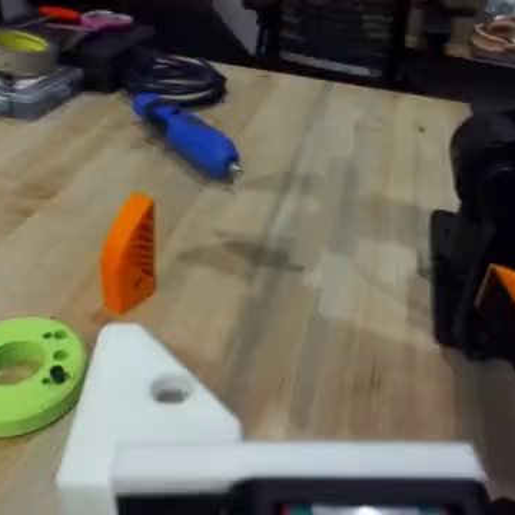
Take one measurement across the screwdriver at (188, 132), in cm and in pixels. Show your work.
True size ≈ 4.5 cm
Edges: (174, 150), (199, 120)
Size in pixels = √((199 - 174)² + (150 - 120)²) = 39 px
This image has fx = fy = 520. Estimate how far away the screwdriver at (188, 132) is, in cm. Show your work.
Depth = focal length × true size / size in pixels = 520 × 4.5 / 39 = 60.0 cm
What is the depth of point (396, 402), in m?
0.360
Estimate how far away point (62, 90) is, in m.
0.707
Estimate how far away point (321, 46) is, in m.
1.792
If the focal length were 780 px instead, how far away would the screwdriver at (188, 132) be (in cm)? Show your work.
Depth = focal length × true size / size in pixels = 780 × 4.5 / 39 = 90.0 cm
